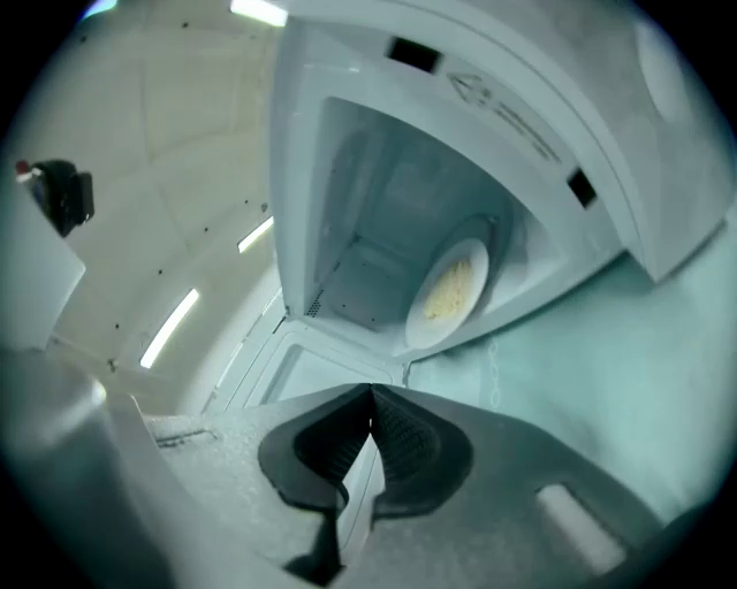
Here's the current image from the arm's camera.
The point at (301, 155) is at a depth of 0.078 m.
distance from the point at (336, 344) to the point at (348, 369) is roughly 0.044 m
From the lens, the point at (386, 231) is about 0.383 m away.
